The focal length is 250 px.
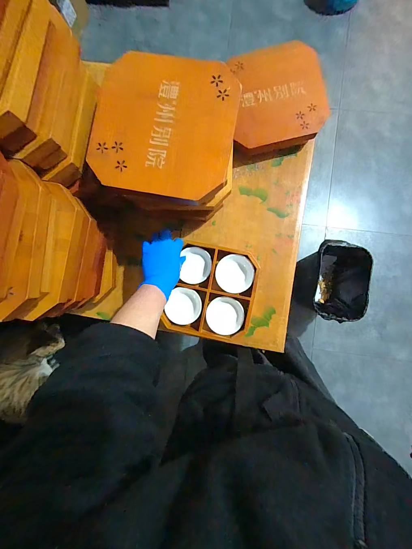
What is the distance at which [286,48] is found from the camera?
57.5 cm

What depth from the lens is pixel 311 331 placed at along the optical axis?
4.097 feet

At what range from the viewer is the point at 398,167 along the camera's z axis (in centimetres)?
128.2

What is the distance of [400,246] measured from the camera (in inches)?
49.17

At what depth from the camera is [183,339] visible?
133.0 centimetres

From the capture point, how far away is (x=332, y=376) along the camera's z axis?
1.255 metres

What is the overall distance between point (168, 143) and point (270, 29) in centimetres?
162.8

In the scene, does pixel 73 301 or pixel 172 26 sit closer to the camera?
pixel 73 301

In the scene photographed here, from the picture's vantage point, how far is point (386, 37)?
50.84 inches

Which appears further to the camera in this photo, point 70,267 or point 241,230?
point 241,230

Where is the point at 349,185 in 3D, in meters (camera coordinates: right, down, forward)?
(0.757, -0.466, 1.312)

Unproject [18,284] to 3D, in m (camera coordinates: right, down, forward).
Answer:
(-0.264, 0.015, 0.351)

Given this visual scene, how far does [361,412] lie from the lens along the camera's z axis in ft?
4.068

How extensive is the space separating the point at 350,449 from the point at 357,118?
5.494 feet

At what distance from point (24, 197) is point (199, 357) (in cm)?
115.4

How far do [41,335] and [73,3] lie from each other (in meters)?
1.704

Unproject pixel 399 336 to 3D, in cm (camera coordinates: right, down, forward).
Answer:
(96.1, 30.8, 124.0)

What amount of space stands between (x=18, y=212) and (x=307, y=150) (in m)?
0.619

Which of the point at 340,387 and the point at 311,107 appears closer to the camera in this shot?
the point at 311,107

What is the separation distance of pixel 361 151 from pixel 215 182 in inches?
53.30

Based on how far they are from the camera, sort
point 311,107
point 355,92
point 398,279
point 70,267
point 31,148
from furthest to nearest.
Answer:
1. point 355,92
2. point 398,279
3. point 311,107
4. point 70,267
5. point 31,148

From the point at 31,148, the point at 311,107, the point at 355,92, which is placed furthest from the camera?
the point at 355,92

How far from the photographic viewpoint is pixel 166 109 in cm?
39.6
